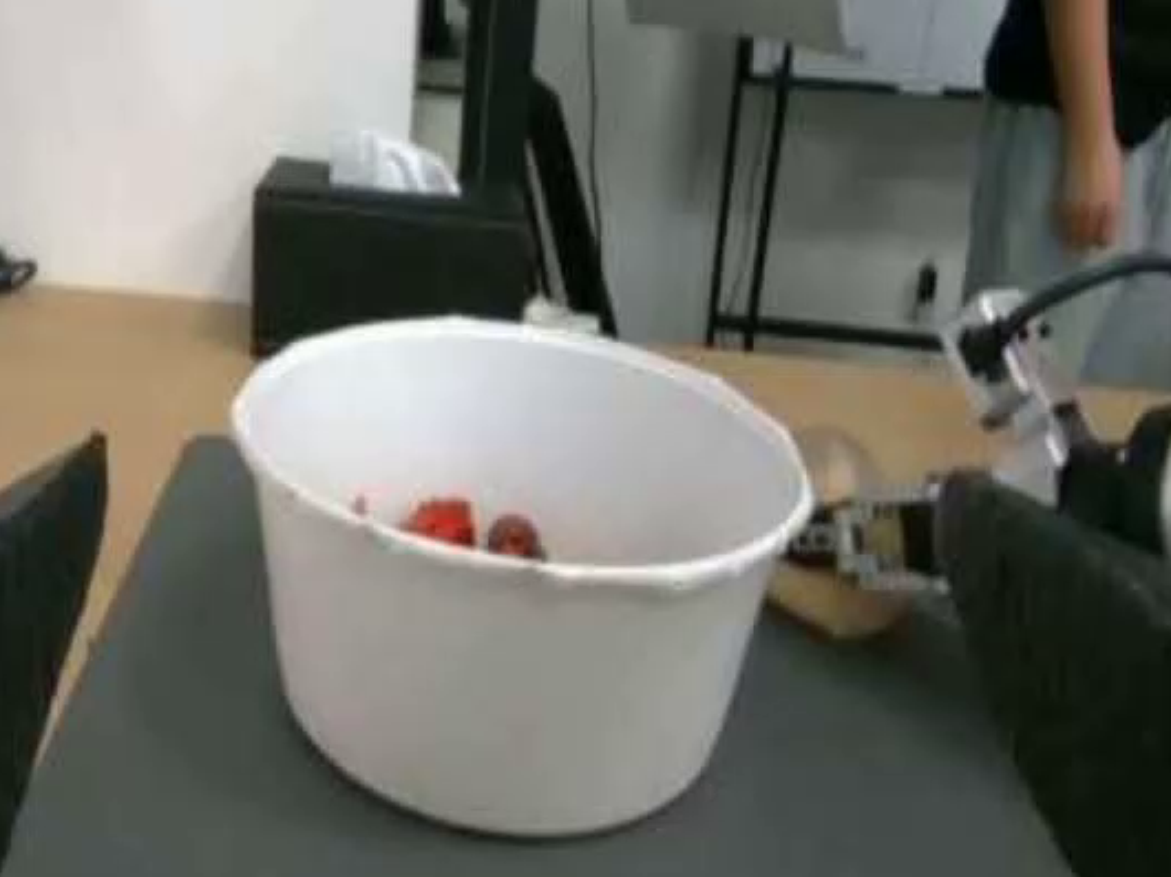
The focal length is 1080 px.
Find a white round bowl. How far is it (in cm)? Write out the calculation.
Position in the image: (498, 692)
Opposite edges: (252, 474), (741, 662)
Span in the image = √((741 − 252)² + (662 − 474)²) = 524 px
Actual span ≈ 18.9 cm
Depth = focal length × actual span / span in the image = 1080 × 18.9 / 524 = 39.0 cm
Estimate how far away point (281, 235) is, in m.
0.773
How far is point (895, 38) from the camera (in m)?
2.745
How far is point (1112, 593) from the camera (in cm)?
10.4
